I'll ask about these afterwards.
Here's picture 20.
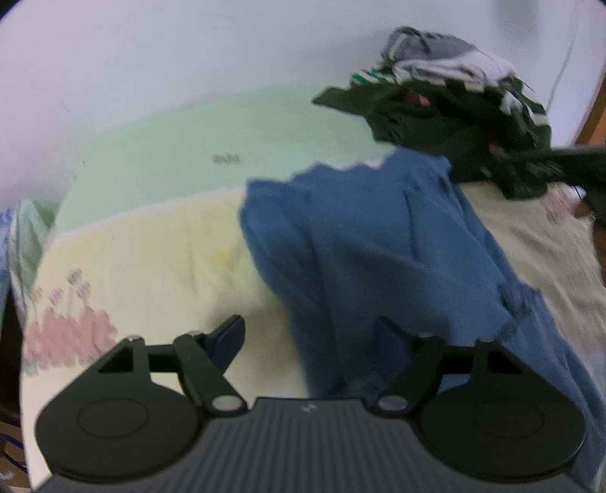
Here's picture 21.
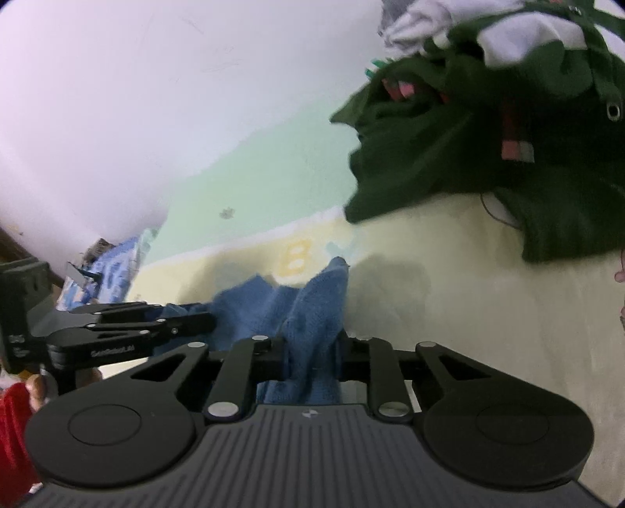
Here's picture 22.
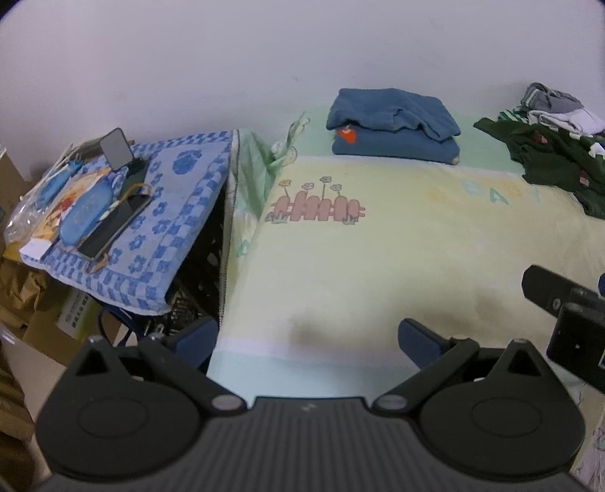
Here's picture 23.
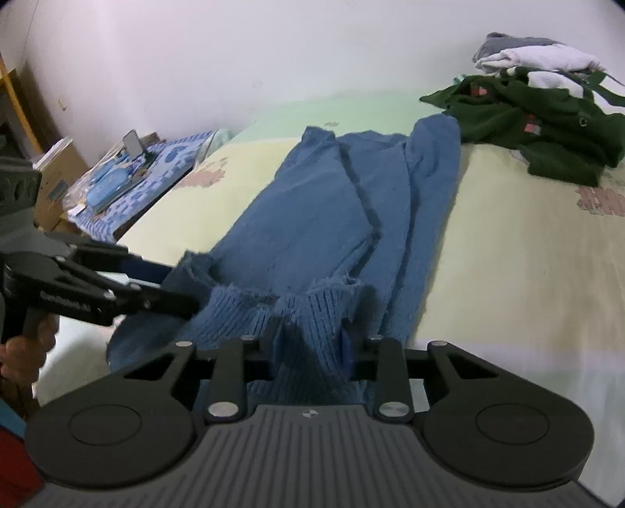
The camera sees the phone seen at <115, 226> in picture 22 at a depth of 410 millimeters.
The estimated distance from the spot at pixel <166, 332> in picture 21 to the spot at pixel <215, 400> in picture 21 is 175 millimeters.
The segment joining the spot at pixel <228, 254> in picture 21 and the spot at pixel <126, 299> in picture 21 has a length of 275 millimeters.
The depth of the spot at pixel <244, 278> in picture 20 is 206 millimeters.
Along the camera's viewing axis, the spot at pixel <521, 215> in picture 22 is 332 millimeters out.
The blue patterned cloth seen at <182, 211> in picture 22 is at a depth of 419 millimeters.
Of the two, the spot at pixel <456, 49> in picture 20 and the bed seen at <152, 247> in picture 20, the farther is the spot at pixel <456, 49> in picture 20.
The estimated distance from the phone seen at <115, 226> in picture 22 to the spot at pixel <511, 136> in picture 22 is 779 millimeters.
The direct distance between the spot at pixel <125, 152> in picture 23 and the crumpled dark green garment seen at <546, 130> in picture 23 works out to 1266 millimeters.
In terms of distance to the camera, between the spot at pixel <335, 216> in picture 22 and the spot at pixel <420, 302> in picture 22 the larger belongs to the spot at pixel <335, 216> in picture 22.
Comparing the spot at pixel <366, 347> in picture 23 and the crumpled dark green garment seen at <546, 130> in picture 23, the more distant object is the crumpled dark green garment seen at <546, 130> in picture 23.
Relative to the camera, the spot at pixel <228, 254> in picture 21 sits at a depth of 315 millimeters.
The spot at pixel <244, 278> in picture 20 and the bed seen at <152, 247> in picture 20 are 93 millimeters apart.
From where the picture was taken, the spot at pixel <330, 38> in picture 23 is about 494 millimeters away.
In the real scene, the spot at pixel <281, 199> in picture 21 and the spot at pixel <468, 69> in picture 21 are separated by 232 millimeters, point to point.
